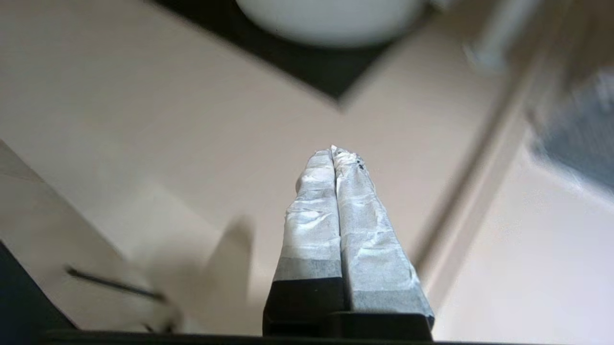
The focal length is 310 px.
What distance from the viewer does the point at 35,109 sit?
364 millimetres

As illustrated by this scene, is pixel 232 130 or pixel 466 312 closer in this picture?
pixel 466 312

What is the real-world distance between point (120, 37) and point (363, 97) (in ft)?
1.150

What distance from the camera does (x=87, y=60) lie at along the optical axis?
1.334 ft

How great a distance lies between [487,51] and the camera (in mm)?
407

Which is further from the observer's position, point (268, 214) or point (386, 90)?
point (386, 90)

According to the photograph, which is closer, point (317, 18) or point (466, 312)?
point (466, 312)

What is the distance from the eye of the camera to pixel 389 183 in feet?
1.064

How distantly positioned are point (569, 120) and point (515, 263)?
0.496ft

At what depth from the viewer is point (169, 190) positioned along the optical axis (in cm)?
31.8

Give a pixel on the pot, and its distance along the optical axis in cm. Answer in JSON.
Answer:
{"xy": [331, 19], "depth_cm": 39.1}

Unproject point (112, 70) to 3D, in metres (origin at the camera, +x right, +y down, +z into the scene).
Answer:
(-0.256, -0.135, 0.399)

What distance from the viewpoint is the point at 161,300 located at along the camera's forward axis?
26.5cm

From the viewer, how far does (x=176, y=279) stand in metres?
0.274

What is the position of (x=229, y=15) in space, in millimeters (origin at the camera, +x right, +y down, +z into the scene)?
(-119, -238, 460)

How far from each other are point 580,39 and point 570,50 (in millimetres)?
35

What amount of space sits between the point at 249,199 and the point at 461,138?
9.79 inches

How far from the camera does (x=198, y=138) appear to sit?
351mm
